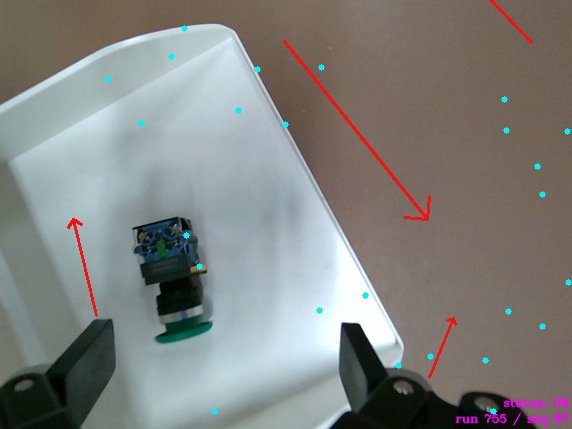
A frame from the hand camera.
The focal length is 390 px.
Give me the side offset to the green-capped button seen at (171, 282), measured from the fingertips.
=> Left: 43 millimeters.
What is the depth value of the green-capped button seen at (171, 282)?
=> 249 millimeters.
